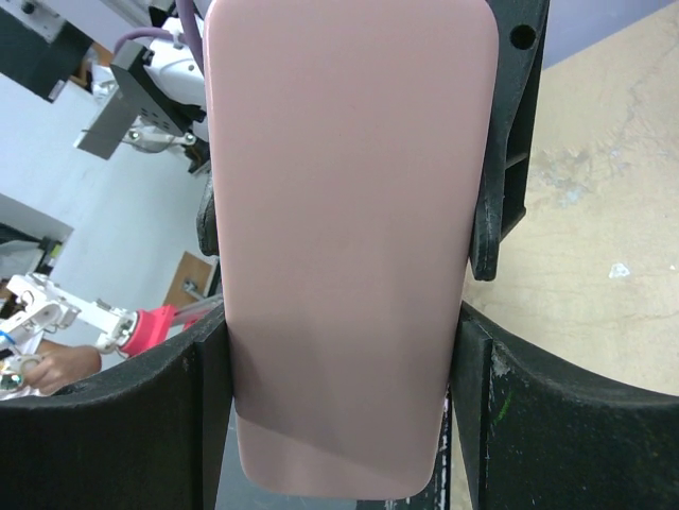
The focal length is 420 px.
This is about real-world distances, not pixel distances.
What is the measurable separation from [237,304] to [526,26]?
125 millimetres

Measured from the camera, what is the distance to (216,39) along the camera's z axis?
0.08m

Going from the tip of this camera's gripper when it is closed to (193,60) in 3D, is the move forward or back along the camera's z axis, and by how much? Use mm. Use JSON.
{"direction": "forward", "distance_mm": 186}

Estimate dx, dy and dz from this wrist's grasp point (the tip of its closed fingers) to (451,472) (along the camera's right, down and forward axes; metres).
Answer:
(0.109, 0.202, 0.276)

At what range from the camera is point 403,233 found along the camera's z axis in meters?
0.10

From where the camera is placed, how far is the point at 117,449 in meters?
0.07

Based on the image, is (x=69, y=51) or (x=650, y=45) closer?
(x=650, y=45)

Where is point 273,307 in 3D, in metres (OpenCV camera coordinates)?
(-0.019, 0.012, 0.108)

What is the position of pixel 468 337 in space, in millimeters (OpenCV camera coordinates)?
(33, 21, 114)

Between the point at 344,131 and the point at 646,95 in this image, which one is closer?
the point at 344,131

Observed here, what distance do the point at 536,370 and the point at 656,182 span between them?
439mm

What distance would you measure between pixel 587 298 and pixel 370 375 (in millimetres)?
373

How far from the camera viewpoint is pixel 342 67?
3.37 inches

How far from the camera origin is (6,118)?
2.04 meters

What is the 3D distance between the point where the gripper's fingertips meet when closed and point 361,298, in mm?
44

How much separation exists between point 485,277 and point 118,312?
3.375 ft

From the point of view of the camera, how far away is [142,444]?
72 millimetres

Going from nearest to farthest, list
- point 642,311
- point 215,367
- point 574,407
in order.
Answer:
point 574,407
point 215,367
point 642,311

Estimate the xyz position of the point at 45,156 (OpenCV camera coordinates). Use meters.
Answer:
(-1.565, -0.539, 2.134)

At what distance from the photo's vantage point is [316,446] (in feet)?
0.41

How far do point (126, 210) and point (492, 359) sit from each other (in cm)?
264.9

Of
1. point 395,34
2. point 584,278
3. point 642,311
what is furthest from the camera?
point 584,278

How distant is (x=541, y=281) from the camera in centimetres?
45.0

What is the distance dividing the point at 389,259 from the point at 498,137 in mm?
51

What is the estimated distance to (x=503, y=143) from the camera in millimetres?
118

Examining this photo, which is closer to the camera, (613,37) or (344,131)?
(344,131)

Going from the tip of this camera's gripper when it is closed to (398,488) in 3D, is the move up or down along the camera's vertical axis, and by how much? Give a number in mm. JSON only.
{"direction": "down", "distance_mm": 57}
